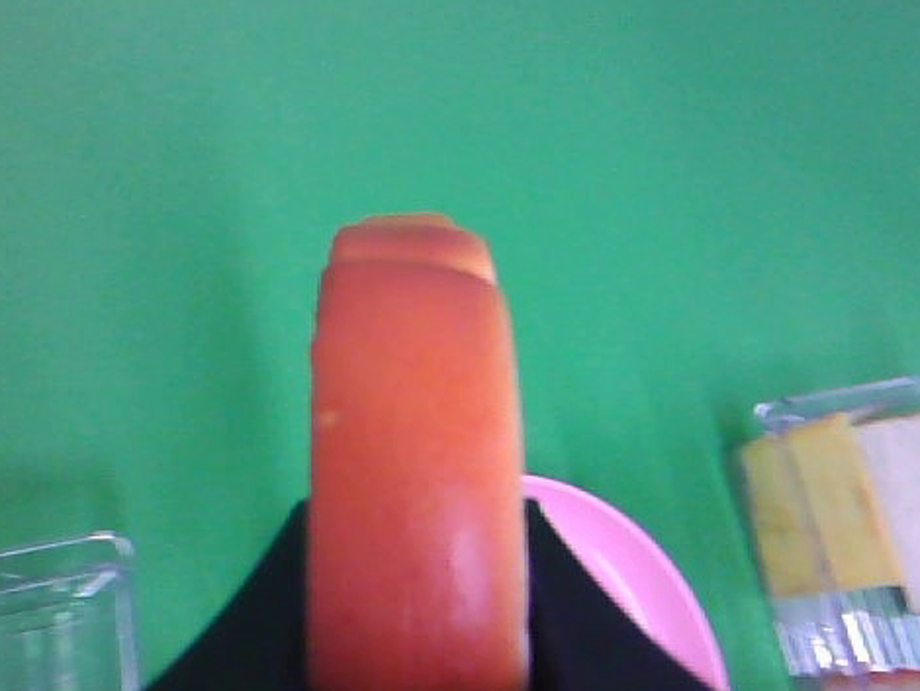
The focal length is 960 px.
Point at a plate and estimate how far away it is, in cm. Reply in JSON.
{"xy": [615, 551], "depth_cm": 45.7}
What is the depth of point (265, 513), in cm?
41.1
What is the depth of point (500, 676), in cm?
8.0
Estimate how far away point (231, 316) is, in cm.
43.7
